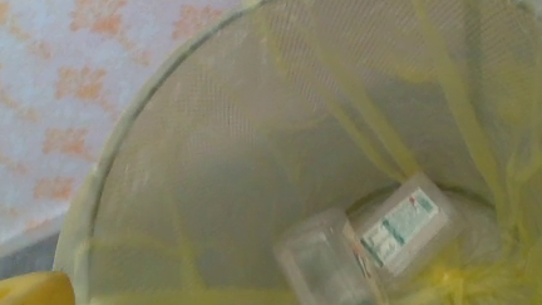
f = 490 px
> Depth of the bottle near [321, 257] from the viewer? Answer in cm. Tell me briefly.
Estimated at 43.2 cm.
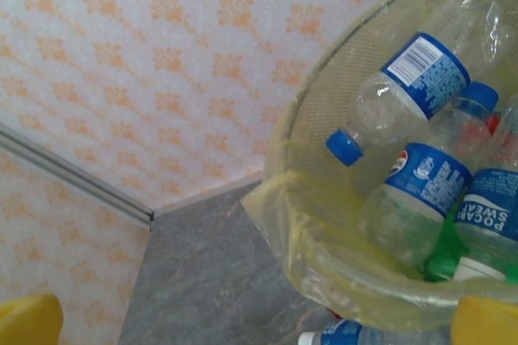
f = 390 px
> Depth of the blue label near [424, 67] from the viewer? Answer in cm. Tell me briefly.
Estimated at 28.3 cm.
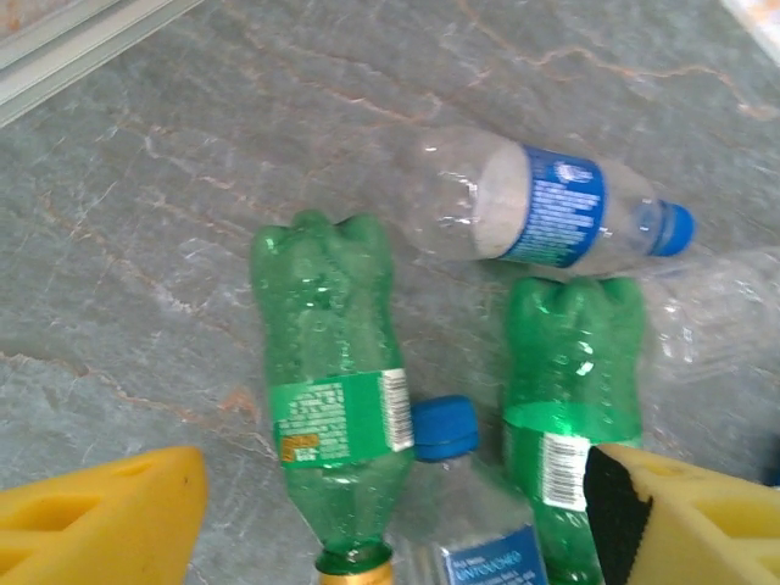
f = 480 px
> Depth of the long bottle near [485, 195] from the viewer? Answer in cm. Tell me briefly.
Estimated at 21.4 cm.
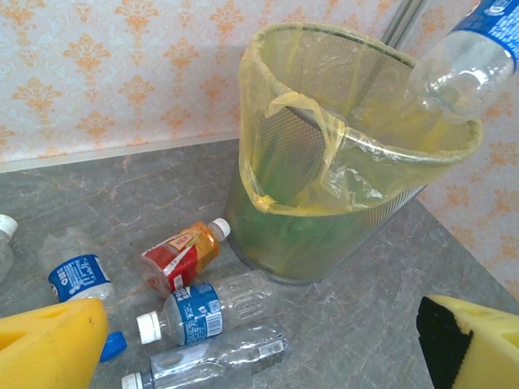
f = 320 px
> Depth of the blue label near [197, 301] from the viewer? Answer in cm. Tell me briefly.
Estimated at 35.8 cm.
